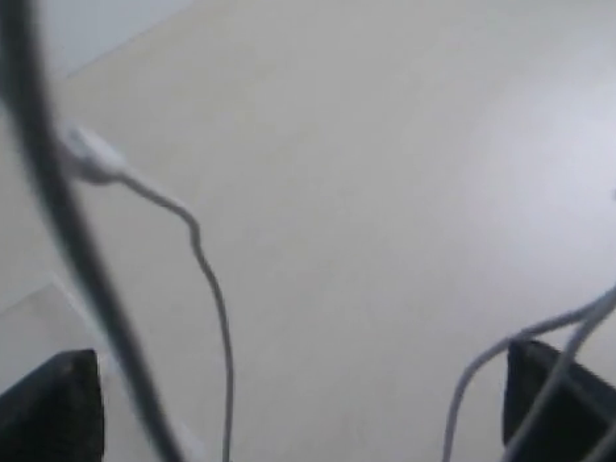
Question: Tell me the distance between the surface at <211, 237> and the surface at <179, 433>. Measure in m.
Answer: 0.162 m.

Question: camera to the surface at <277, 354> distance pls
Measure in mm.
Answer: 448 mm.

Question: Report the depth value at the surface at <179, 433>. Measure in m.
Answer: 0.407 m.

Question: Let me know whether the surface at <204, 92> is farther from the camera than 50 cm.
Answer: Yes.

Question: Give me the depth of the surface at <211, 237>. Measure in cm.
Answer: 51.4 cm.

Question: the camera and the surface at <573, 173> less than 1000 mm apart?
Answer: Yes.

